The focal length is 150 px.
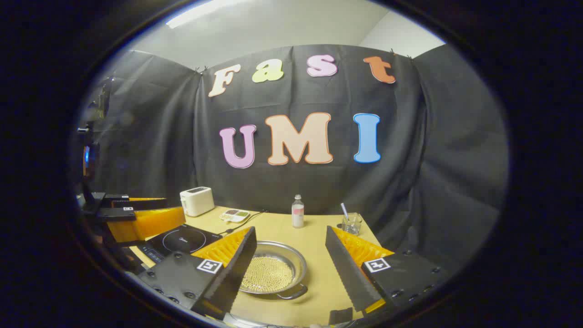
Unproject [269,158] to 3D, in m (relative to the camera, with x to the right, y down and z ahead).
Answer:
(-0.134, -0.069, 0.854)

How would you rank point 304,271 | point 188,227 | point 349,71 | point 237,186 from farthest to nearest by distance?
point 237,186
point 349,71
point 188,227
point 304,271

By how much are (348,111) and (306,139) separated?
11.99 inches

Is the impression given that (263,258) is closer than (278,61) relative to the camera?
Yes

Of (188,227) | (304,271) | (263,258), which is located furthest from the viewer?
(188,227)

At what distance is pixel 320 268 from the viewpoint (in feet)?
1.301

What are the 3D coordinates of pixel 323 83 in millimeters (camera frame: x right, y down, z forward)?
(184, -566, 706)

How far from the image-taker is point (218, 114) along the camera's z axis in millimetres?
870

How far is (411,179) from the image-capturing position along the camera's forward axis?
27.45 inches

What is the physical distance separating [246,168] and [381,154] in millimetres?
831

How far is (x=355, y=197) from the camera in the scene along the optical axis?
0.807m

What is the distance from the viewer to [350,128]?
0.736 metres

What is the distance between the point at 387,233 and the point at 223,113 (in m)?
1.500

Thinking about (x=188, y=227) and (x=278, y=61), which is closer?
(x=188, y=227)

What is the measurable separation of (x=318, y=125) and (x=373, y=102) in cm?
37.8

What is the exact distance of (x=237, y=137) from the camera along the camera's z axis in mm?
870

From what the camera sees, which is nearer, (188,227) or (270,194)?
(188,227)

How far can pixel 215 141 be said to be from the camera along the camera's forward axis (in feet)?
2.986

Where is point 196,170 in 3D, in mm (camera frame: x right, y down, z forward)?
(-760, 18, 980)

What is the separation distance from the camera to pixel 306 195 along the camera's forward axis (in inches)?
33.77

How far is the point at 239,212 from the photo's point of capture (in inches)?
32.38

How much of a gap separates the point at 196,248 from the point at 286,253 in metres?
0.341

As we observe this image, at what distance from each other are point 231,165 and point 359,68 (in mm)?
1105
